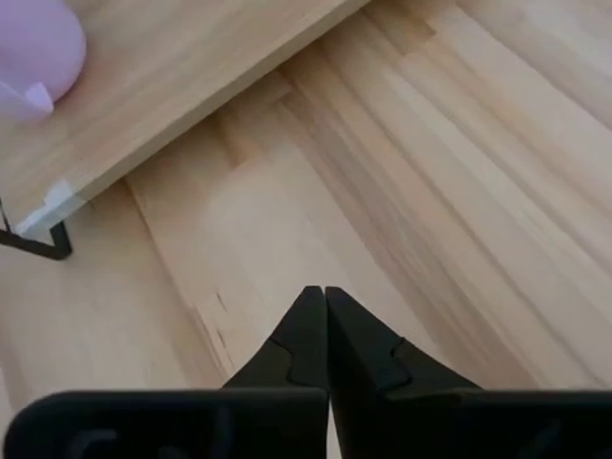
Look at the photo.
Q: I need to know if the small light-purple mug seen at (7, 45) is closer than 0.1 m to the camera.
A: no
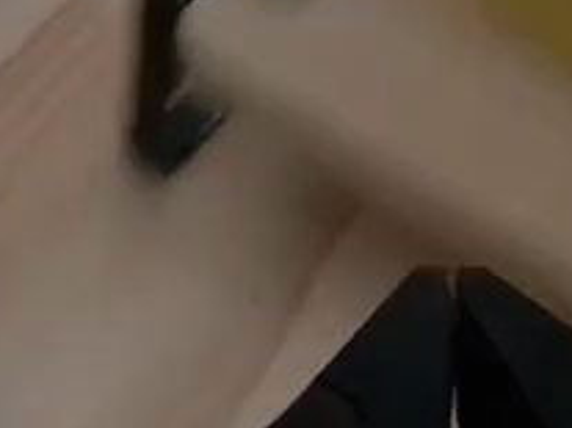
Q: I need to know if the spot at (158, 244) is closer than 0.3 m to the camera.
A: yes
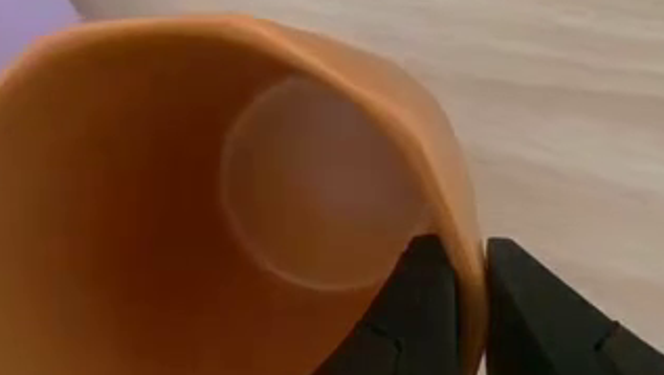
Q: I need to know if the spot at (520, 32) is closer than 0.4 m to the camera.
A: yes
